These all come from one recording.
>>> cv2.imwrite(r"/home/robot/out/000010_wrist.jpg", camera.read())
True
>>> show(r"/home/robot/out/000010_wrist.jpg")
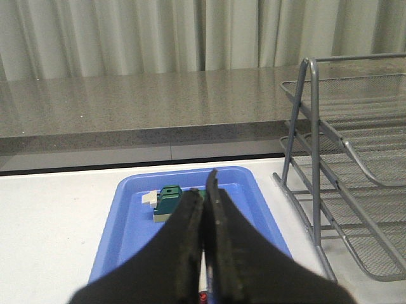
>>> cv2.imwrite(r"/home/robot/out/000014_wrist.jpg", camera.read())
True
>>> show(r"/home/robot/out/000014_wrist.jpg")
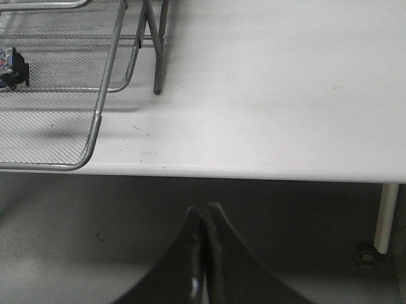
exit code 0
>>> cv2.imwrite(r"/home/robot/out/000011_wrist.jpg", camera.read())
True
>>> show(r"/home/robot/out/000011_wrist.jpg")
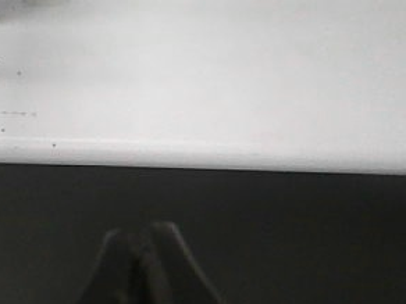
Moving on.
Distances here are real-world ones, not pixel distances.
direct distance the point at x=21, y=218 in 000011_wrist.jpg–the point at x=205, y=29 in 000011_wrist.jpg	747 mm
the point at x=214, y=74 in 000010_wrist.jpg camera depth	1190 mm
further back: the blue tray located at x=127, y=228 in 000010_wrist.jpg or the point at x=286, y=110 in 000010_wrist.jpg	The point at x=286, y=110 in 000010_wrist.jpg
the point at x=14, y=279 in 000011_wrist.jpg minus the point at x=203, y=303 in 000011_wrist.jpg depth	974 mm
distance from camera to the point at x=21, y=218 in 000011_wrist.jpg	1076 mm
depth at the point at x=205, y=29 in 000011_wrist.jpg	411 mm
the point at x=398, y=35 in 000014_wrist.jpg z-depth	446 mm
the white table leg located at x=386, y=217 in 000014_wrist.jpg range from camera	690 mm
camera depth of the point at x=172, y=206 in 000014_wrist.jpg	1037 mm
